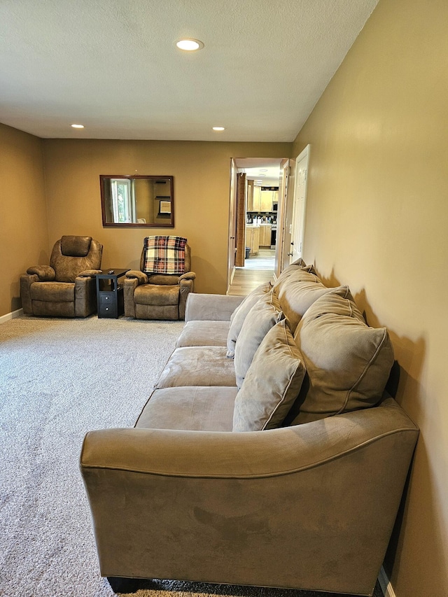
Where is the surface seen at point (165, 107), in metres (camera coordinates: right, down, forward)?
(-0.57, -1.87, 3.56)

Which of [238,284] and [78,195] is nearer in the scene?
[78,195]

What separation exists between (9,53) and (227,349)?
2411 mm

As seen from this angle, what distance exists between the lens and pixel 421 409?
1.13 metres

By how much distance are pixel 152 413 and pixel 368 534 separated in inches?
37.1

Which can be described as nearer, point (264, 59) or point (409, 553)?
point (409, 553)

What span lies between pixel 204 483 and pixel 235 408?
396 millimetres

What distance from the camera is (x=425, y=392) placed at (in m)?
1.11

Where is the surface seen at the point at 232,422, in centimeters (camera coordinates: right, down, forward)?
(4, 52, 154)

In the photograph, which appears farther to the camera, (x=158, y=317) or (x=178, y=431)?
(x=158, y=317)

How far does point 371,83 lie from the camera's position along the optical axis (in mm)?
1745

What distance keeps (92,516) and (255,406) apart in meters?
0.64

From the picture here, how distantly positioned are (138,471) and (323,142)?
2674mm

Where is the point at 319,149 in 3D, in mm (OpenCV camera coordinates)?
(789, -1232, 3014)

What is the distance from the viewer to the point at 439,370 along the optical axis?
3.37 ft

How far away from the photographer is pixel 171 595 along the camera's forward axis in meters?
1.34

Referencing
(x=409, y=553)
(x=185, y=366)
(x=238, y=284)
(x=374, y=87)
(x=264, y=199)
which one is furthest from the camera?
(x=264, y=199)

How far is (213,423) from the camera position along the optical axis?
1.58 m

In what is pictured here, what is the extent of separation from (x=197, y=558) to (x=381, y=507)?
0.63 meters

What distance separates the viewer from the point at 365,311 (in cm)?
176

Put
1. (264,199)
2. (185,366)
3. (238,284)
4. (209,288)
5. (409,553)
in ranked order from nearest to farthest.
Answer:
(409,553), (185,366), (209,288), (238,284), (264,199)

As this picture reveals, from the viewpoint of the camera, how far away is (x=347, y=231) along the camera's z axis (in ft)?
6.93

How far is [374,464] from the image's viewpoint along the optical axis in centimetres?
112
